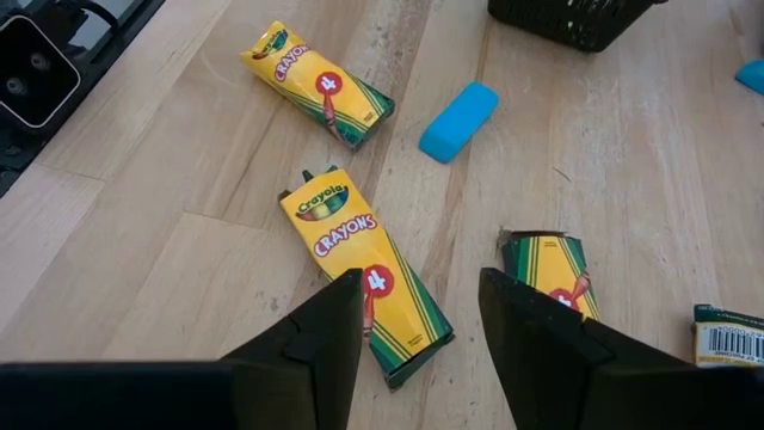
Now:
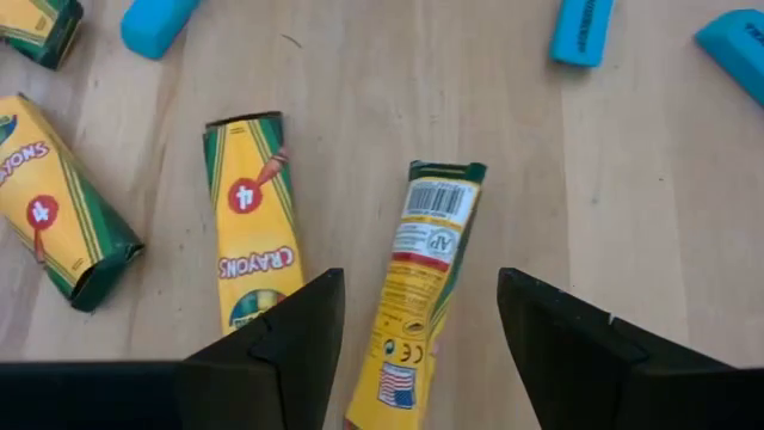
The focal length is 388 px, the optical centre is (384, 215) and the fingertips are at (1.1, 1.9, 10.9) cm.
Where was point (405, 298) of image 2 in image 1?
out of view
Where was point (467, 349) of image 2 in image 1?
out of view
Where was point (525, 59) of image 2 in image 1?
out of view
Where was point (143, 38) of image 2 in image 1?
[441, 144]
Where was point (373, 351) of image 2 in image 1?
out of view
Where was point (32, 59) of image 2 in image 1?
[350, 141]
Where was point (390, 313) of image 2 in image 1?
out of view
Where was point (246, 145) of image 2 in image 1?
[559, 258]
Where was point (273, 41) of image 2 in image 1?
[546, 171]
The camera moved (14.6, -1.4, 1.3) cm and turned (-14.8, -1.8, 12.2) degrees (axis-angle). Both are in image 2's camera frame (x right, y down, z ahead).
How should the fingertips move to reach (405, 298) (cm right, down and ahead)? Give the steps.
Same point in image 1: out of view, so can't triangulate
Depth ≈ 13.6 cm
Right of the camera = (x - centre x) · depth / focal length = (405 - 384) · 13.6 / 388 = 0.7 cm
Down from the camera = (y - centre y) · depth / focal length = (298 - 215) · 13.6 / 388 = 2.9 cm
Offset = (right, down, depth) - fingertips = (0.7, 2.9, 13.6) - (1.1, 1.9, 10.9) = (-0.4, 1.0, 2.7) cm
If I closed now, would that point be between the fingertips? no
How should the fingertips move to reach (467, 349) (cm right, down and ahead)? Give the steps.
Same point in image 1: out of view, so can't triangulate
Depth ≈ 15.8 cm
Right of the camera = (x - centre x) · depth / focal length = (467 - 384) · 15.8 / 388 = 3.4 cm
Down from the camera = (y - centre y) · depth / focal length = (349 - 215) · 15.8 / 388 = 5.5 cm
Offset = (right, down, depth) - fingertips = (3.4, 5.5, 15.8) - (1.1, 1.9, 10.9) = (2.3, 3.6, 4.9) cm
If I closed now, would that point be between the fingertips? no
